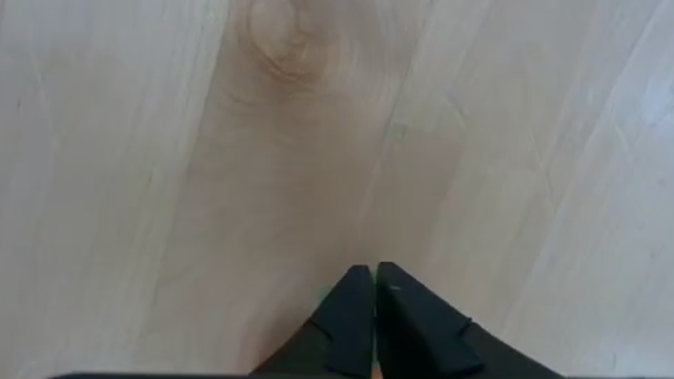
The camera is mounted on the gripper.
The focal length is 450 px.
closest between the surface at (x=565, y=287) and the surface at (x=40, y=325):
The surface at (x=40, y=325)
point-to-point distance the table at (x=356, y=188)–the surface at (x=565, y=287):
0.074m
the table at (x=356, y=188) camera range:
0.120m
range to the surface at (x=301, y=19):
0.109m
